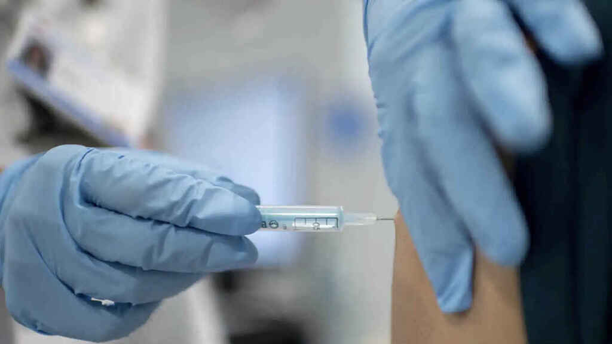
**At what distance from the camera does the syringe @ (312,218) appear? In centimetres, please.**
About 30.6 cm

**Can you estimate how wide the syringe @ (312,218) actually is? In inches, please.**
About 0.4 in

